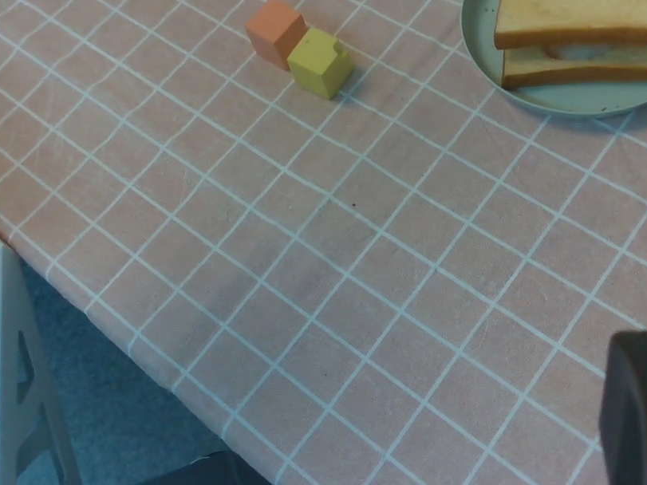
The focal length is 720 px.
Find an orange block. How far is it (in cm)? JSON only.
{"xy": [275, 27], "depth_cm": 57.4}
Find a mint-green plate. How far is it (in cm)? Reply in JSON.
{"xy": [594, 99], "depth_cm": 54.6}
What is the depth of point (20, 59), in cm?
66.6
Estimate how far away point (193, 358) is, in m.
0.51
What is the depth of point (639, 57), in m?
0.54
